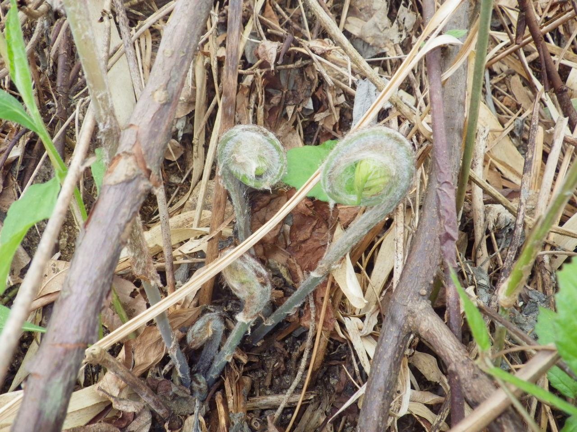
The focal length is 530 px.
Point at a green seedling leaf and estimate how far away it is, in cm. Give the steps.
Location: (473, 317)
Edges: (451, 269), (488, 351)
Span in the image = √((488 − 451)² + (351 − 269)²) = 90 px
Real span ≈ 3.1 cm
Distance = focal length × real span ÷ span in the image = 530 × 3.1 ÷ 90 = 18.3 cm
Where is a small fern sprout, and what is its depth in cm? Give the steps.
Location: (356, 185)
Edges: (254, 342), (395, 131)
Span in the image = √((395 − 254)² + (342 − 131)²) = 254 px
Real span ≈ 12.4 cm
Distance = focal length × real span ÷ span in the image = 530 × 12.4 ÷ 254 = 25.9 cm
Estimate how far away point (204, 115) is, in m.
0.373
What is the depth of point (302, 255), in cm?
33.8
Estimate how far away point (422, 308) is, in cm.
24.9
